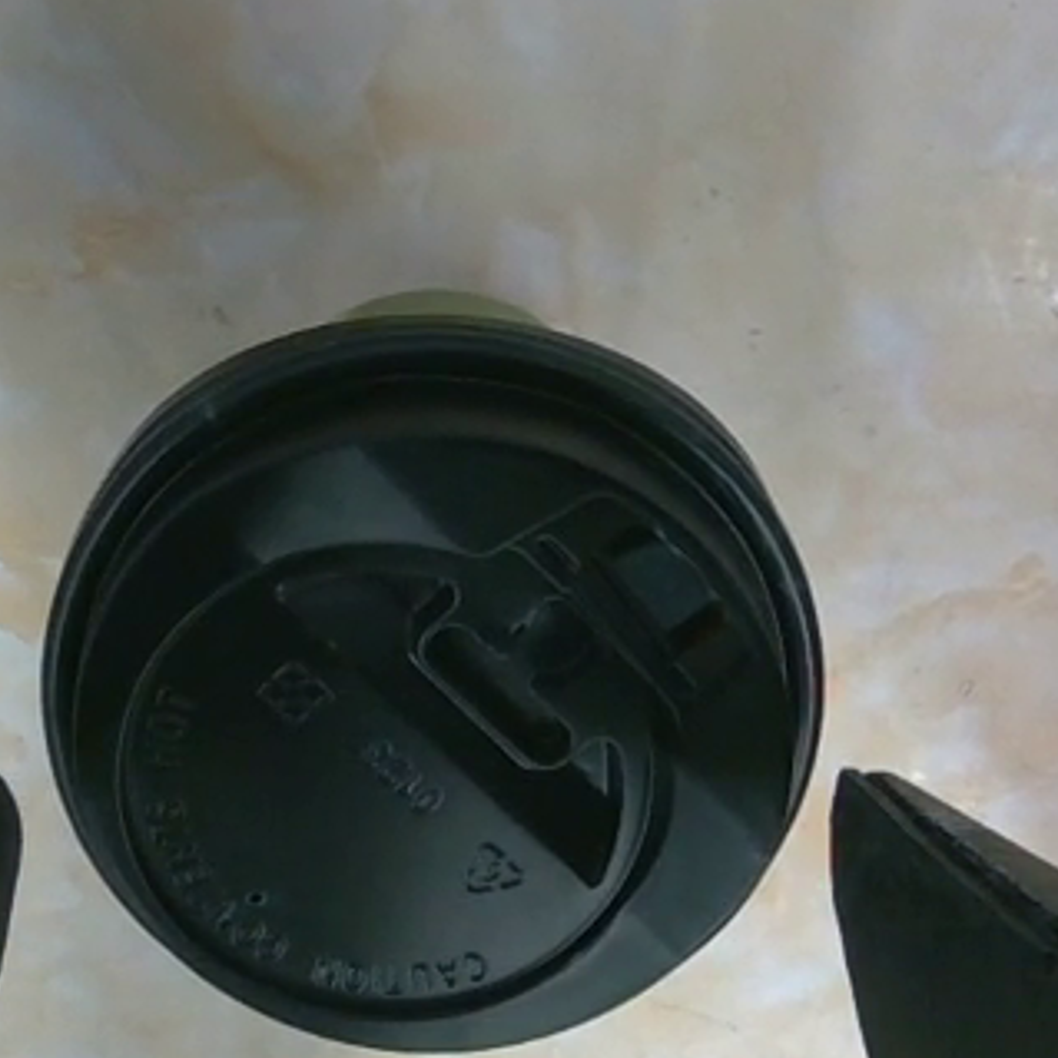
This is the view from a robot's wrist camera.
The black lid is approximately 0.08 m in width.
